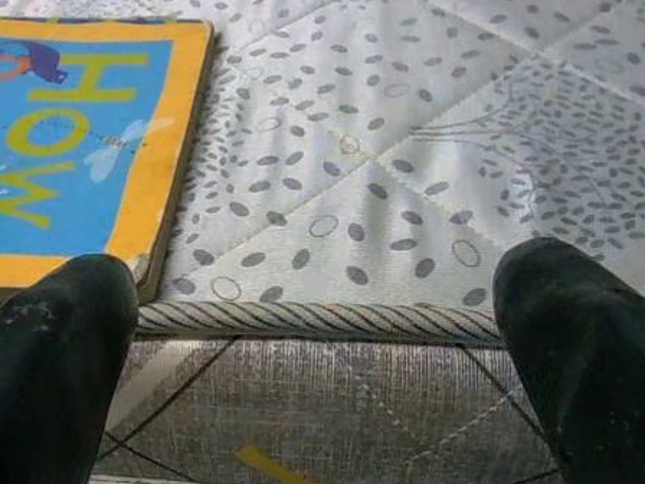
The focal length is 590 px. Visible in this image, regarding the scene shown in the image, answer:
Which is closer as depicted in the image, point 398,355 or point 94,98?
point 398,355

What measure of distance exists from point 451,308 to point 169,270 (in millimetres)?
92

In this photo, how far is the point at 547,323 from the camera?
85 mm

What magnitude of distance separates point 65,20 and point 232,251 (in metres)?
0.173

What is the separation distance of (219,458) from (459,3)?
0.241m

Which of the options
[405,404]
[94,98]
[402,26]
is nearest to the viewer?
[405,404]

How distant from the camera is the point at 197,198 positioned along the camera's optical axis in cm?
21.6

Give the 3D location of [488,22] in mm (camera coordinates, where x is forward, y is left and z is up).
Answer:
(286, -79, 105)

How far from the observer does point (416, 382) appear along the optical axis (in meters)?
0.176

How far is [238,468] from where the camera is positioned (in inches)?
7.40

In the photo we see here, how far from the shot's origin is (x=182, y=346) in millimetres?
175

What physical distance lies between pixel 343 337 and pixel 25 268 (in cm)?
10.4

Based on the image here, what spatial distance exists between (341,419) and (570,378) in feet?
0.356

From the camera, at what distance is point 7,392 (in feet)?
0.192

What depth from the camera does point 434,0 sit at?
30.1 cm

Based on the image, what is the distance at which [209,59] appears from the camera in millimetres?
272

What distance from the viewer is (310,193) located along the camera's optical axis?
0.708 ft

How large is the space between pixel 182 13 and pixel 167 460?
0.226 m

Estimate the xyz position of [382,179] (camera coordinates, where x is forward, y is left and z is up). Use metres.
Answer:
(0.220, -0.022, 0.023)

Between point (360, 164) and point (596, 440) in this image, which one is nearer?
point (596, 440)

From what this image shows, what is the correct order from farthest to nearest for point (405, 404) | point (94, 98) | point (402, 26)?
point (402, 26) → point (94, 98) → point (405, 404)

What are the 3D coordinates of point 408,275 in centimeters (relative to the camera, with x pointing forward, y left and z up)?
(19.3, -2.8, -1.1)

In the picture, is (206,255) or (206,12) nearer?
(206,255)
